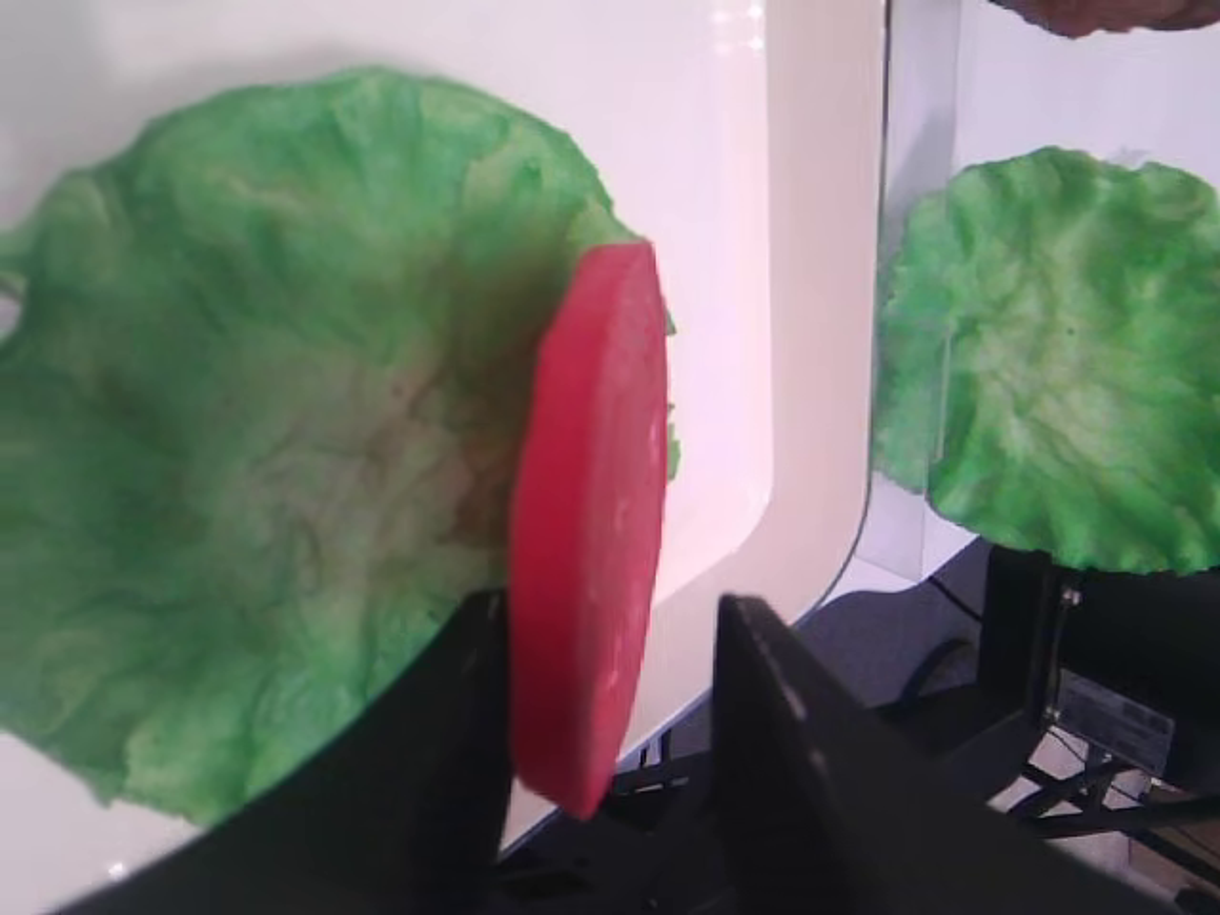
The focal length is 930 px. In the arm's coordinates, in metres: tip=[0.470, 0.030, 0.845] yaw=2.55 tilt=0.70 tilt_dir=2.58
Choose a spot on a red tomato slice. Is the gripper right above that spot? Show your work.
Red tomato slice: pixel (593, 517)
Spot straight below the gripper: (432, 510)
Offset right in the image ~ -0.010 m, after correcting for the viewing angle (in raw pixels, the point is right of the landing spot)
Offset up in the image ~ 0.021 m
Image right, in the arm's axes = (cos(yaw), sin(yaw)) = (cos(2.55), sin(2.55)) = (-0.830, 0.558)
Image up, in the arm's axes = (-sin(yaw), cos(yaw)) = (-0.558, -0.830)
Move = offset right * image right + offset up * image up = -0.010 * (-0.830, 0.558) + 0.021 * (-0.558, -0.830) = (-0.003, -0.023) m
Target = tip + move = (0.470, 0.030) + (-0.003, -0.023) = (0.467, 0.007) m
Distance to move = sqrt((-0.003)**2 + (-0.023)**2) = 0.023 m
Lined up (within 0.02 m)? 0.023 >= 0.02, so no
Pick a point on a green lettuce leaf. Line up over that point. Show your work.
Green lettuce leaf: pixel (250, 479)
Spot straight below the gripper: (432, 510)
Offset right in the image ~ -0.028 m
Offset up in the image ~ 0.014 m
Image right, in the arm's axes = (cos(yaw), sin(yaw)) = (cos(2.55), sin(2.55)) = (-0.830, 0.558)
Image up, in the arm's axes = (-sin(yaw), cos(yaw)) = (-0.558, -0.830)
Move = offset right * image right + offset up * image up = -0.028 * (-0.830, 0.558) + 0.014 * (-0.558, -0.830) = (0.015, -0.027) m
Target = tip + move = (0.470, 0.030) + (0.015, -0.027) = (0.485, 0.003) m
Distance to move = sqrt(0.015**2 + (-0.027)**2) = 0.031 m
Lined up before moving (within 0.02 m)? 0.031 >= 0.02, so no
